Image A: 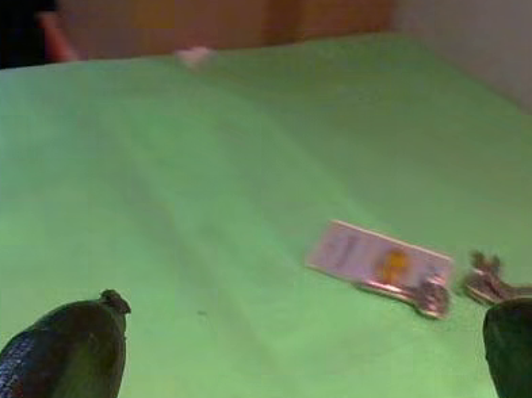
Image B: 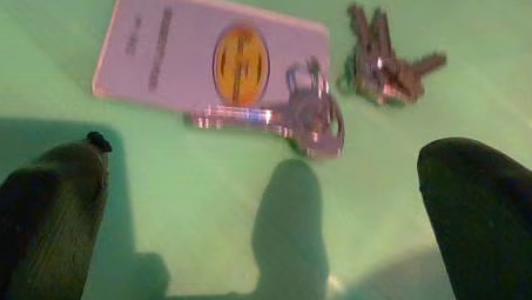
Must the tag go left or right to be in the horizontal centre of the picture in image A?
left

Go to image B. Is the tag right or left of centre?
left

